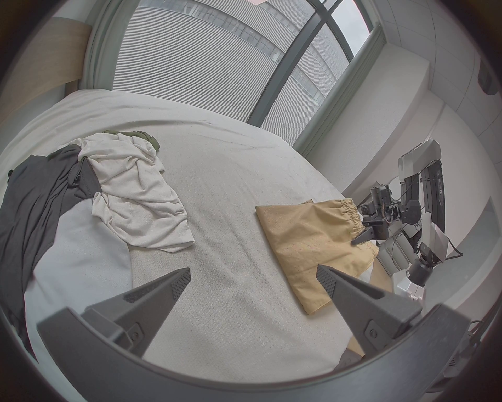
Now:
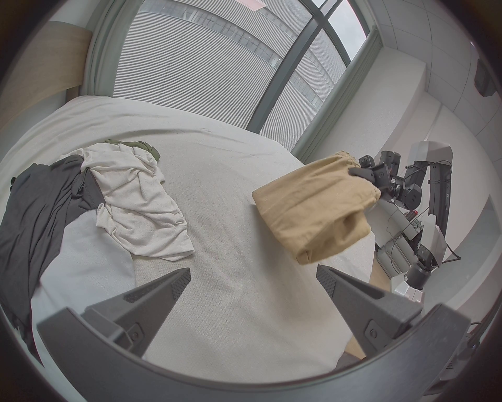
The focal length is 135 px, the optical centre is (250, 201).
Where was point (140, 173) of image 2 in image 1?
[138, 162]
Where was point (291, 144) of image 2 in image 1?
[292, 138]
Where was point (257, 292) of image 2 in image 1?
[259, 286]
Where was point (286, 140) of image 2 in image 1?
[287, 135]
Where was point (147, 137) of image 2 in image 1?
[146, 128]
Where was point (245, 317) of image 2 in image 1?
[247, 312]
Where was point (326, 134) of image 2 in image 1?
[328, 129]
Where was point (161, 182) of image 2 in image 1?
[161, 171]
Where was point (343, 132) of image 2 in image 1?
[345, 127]
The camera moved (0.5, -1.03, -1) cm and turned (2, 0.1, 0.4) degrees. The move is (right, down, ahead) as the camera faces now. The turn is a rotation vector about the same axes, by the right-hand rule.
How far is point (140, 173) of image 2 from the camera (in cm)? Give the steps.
In image 1: (138, 162)
Lens distortion: too large to triangulate
Depth: about 20.6 cm
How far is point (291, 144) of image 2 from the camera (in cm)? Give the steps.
In image 1: (292, 138)
Lens distortion: small
With the camera's turn undone = (292, 138) rotated by (-2, -0.1, -0.4) degrees = (291, 143)
Disparity in y = 143 - 144 = -1 px, too small to triangulate
Depth: about 175.7 cm
